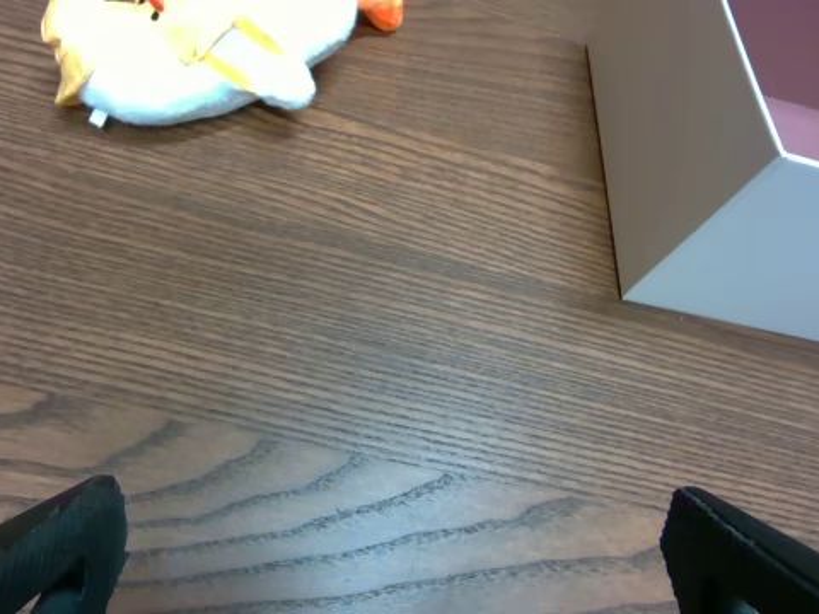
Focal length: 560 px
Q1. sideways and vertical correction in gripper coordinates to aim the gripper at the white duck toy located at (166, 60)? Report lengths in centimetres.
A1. Left 9.0 cm, up 6.5 cm.

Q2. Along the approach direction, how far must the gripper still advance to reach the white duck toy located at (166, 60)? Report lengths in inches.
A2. 6.4 in.

